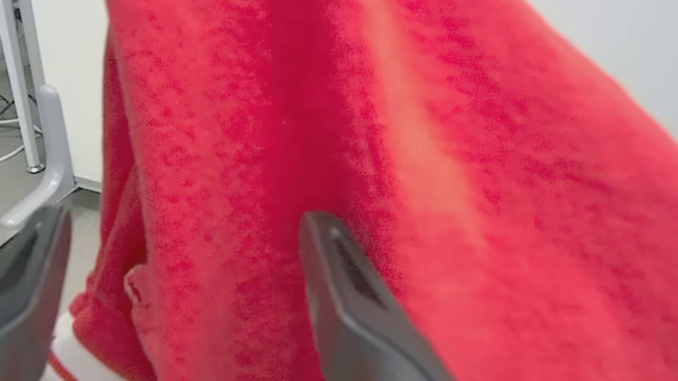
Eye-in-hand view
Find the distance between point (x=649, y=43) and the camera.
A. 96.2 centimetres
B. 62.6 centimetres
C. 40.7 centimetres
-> B
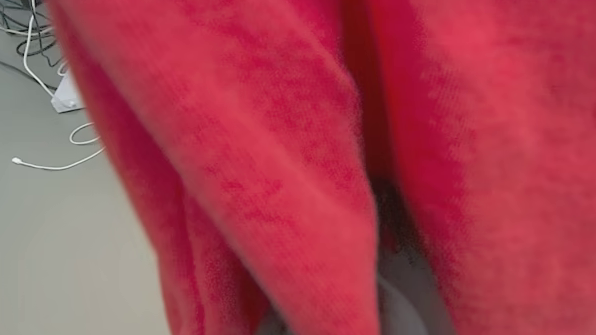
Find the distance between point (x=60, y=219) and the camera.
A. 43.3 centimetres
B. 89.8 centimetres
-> B
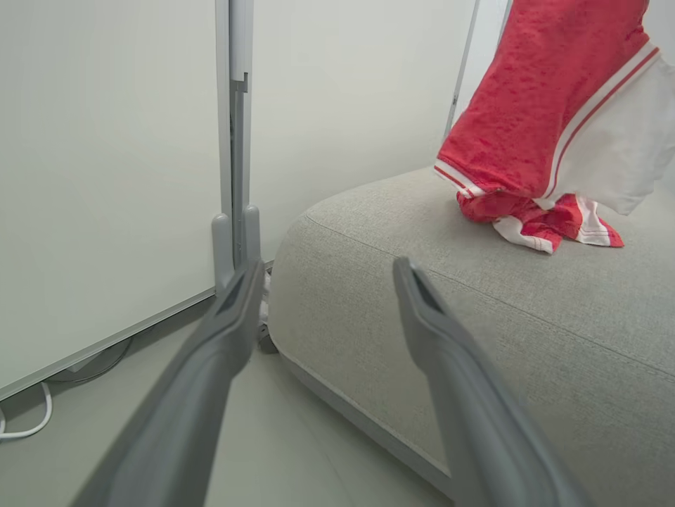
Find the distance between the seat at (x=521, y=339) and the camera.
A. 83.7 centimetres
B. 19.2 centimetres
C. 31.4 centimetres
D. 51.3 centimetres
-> C
